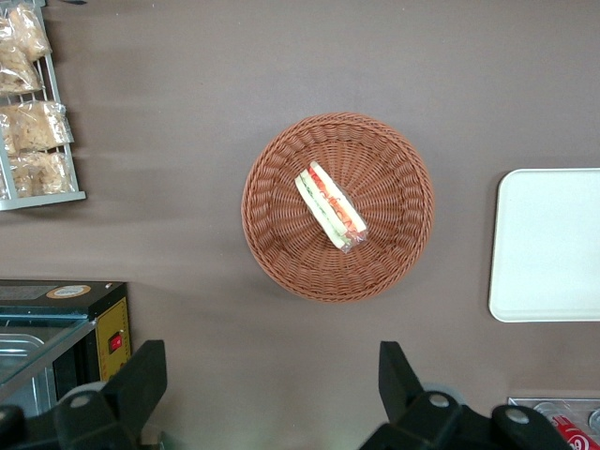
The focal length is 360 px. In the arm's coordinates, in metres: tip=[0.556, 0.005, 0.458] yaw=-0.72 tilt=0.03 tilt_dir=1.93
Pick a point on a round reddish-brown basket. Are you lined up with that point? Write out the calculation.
Round reddish-brown basket: at (281, 253)
Where the gripper would land: (300, 220)
Offset right in the image ≈ -0.032 m
Offset up in the image ≈ -0.055 m
Image right, in the arm's axes = (cos(yaw), sin(yaw)) = (cos(-0.72), sin(-0.72)) = (0.752, -0.659)
Image up, in the arm's axes = (-sin(yaw), cos(yaw)) = (0.659, 0.752)
Move = offset right * image right + offset up * image up = -0.032 * (0.752, -0.659) + (-0.055) * (0.659, 0.752) = (-0.060, -0.020) m
Target = tip + move = (0.556, 0.005) + (-0.060, -0.020) = (0.496, -0.015) m
Length of the move = sqrt((-0.060)^2 + (-0.020)^2) = 0.063 m
Lined up (within 0.02 m)? 0.063 >= 0.02, so no
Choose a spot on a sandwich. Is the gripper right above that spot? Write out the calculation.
Sandwich: at (330, 208)
Where the gripper would land: (300, 220)
Offset right in the image ≈ 0.044 m
Offset up in the image ≈ 0.028 m
Image right, in the arm's axes = (cos(yaw), sin(yaw)) = (cos(-0.72), sin(-0.72)) = (0.752, -0.659)
Image up, in the arm's axes = (-sin(yaw), cos(yaw)) = (0.659, 0.752)
Move = offset right * image right + offset up * image up = 0.044 * (0.752, -0.659) + 0.028 * (0.659, 0.752) = (0.052, -0.008) m
Target = tip + move = (0.556, 0.005) + (0.052, -0.008) = (0.608, -0.003) m
Length of the move = sqrt(0.052^2 + (-0.008)^2) = 0.053 m
Lined up (within 0.02 m)? 0.053 >= 0.02, so no
